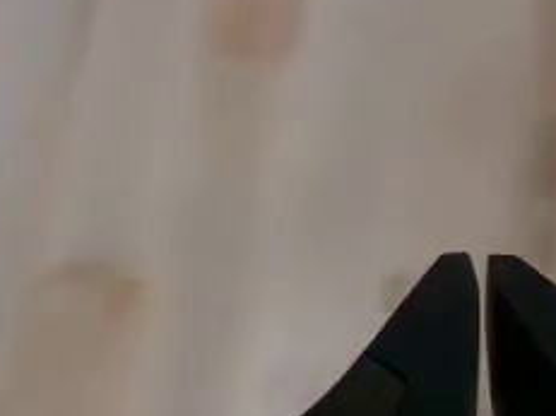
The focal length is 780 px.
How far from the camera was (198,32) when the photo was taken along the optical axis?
0.324 m

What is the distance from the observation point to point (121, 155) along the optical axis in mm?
318

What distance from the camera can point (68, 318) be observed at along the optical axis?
1.003 ft

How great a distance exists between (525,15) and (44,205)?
202 millimetres

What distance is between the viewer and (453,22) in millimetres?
306

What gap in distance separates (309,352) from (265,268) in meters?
0.035

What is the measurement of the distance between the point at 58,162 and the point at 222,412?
11.6cm

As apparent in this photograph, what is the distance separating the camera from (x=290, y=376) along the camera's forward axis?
0.937ft

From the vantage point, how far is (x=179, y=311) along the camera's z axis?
299mm

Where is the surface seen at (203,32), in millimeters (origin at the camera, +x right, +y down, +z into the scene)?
(-29, -72, 324)

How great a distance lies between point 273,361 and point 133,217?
3.03 inches

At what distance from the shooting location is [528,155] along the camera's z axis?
0.945 ft

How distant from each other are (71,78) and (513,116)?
0.580 ft

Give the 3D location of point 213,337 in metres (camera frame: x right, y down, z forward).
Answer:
(-0.022, 0.046, 0.294)

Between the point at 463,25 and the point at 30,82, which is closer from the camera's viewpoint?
the point at 463,25

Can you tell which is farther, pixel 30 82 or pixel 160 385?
pixel 30 82

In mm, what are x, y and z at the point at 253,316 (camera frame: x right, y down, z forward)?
(-7, 39, 293)

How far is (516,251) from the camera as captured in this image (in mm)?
281

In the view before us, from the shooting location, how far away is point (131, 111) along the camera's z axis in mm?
321

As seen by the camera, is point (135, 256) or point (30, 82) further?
point (30, 82)

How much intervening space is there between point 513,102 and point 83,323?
0.181 metres
